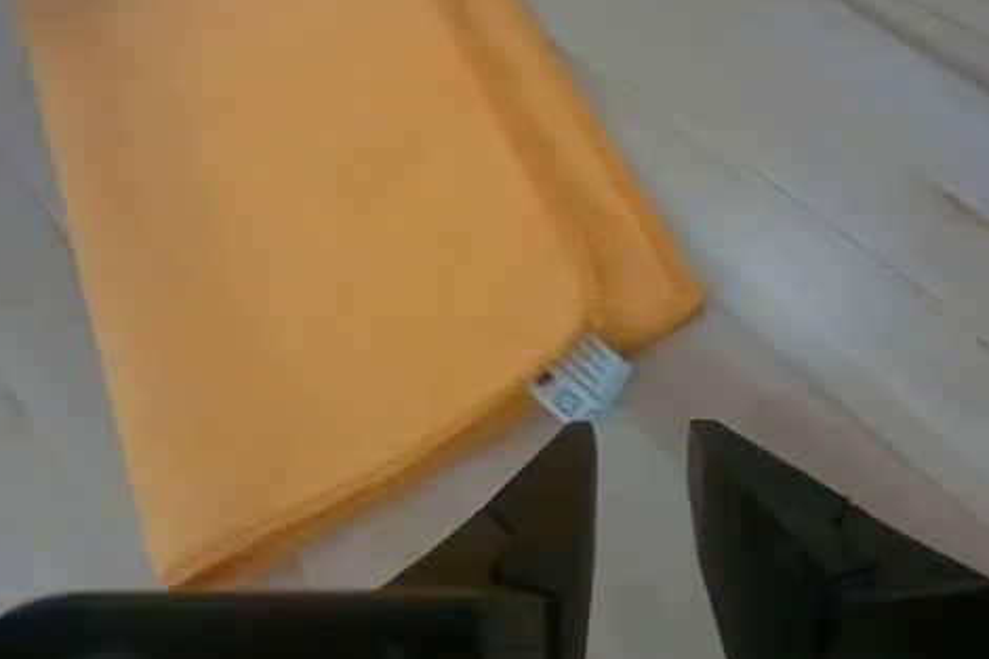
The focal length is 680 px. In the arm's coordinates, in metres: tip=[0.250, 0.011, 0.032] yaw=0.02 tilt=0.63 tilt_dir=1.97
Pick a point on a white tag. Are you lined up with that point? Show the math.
White tag: at (583, 384)
Where the gripper would land, going straight down: (678, 455)
Error right in the image ~ -0.022 m
Error up in the image ~ 0.017 m
Image right, in the arm's axes = (cos(yaw), sin(yaw)) = (cos(0.02), sin(0.02)) = (1.000, 0.020)
Image up, in the arm's axes = (-sin(yaw), cos(yaw)) = (-0.020, 1.000)
Move = error right * image right + error up * image up = -0.022 * (1.000, 0.020) + 0.017 * (-0.020, 1.000) = (-0.022, 0.017) m
Target = tip + move = (0.250, 0.011) + (-0.022, 0.017) = (0.228, 0.028) m
Distance to move = sqrt((-0.022)**2 + 0.017**2) = 0.028 m
Lined up (within 0.02 m)? 0.028 >= 0.02, so no
